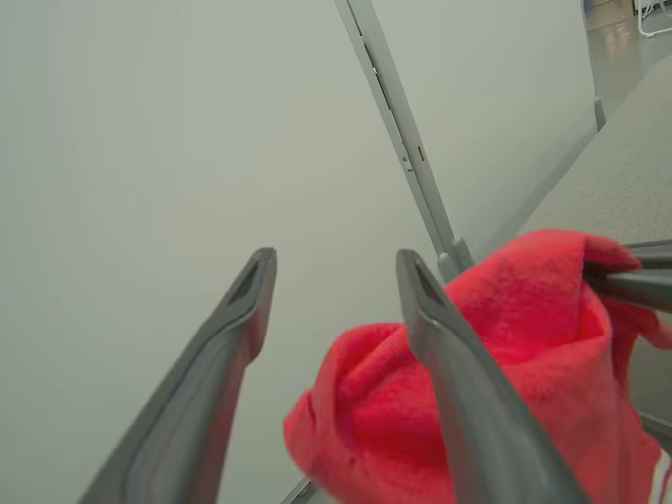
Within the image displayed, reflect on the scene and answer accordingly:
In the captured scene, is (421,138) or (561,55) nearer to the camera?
(421,138)

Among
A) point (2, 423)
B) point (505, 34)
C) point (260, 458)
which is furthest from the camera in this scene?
point (505, 34)

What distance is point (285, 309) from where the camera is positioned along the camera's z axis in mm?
611

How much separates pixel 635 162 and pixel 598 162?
5.6 cm

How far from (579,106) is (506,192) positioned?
46.5cm

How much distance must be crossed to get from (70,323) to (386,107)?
640mm

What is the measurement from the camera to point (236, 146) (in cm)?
50.3

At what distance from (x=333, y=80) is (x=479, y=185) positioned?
1.538ft

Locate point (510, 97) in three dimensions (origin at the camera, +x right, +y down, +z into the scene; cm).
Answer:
(45.0, -39.8, 87.8)

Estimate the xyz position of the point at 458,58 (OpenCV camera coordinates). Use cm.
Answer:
(27.5, -43.5, 76.0)

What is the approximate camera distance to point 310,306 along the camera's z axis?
0.640 meters

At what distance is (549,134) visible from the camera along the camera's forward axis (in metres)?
0.991

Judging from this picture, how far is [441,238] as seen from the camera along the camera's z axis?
80.2cm

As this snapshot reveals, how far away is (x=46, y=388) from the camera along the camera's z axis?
42.1cm

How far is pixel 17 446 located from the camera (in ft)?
1.345

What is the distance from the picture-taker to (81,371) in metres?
0.441

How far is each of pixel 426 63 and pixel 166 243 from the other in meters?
0.623

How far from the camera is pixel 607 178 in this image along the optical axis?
0.532 m

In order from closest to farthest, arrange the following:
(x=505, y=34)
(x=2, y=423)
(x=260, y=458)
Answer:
(x=2, y=423) → (x=260, y=458) → (x=505, y=34)

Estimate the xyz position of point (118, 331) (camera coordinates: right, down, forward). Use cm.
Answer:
(-29.7, 10.9, 46.1)

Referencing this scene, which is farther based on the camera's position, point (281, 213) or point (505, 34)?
point (505, 34)

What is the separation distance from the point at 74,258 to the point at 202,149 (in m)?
0.214

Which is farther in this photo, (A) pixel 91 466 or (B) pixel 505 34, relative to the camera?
(B) pixel 505 34
